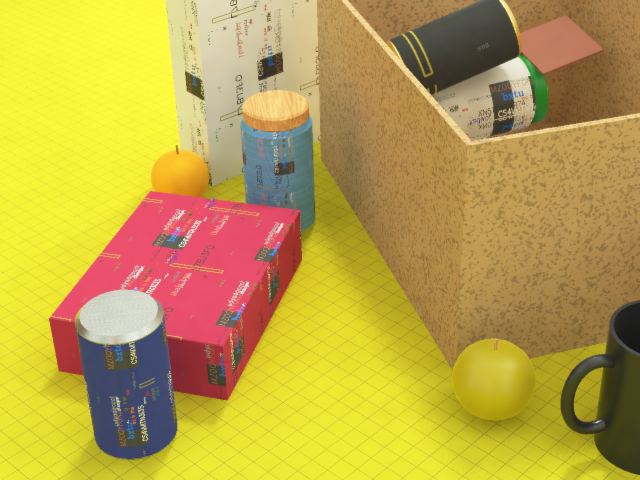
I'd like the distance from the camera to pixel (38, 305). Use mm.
1074 mm.
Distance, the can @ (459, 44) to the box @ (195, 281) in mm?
347 mm.
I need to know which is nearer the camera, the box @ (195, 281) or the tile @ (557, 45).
The box.
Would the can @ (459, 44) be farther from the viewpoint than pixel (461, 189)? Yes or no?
Yes.
